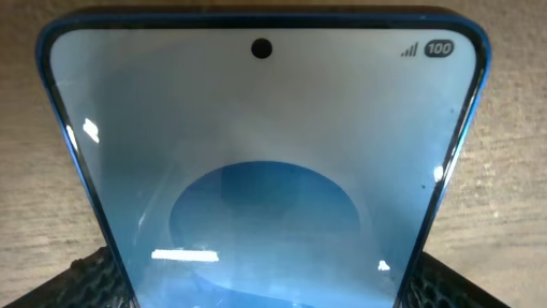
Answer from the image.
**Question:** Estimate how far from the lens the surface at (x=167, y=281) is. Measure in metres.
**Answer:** about 0.089 m

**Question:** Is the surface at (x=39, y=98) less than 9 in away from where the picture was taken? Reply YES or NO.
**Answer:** YES

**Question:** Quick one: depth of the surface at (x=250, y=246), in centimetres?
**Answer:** about 8.4 cm

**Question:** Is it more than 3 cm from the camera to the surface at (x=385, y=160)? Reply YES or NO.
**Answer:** YES

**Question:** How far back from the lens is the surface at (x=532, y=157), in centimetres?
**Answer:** about 15.5 cm

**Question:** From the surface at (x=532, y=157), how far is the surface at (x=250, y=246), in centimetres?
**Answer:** about 14.3 cm

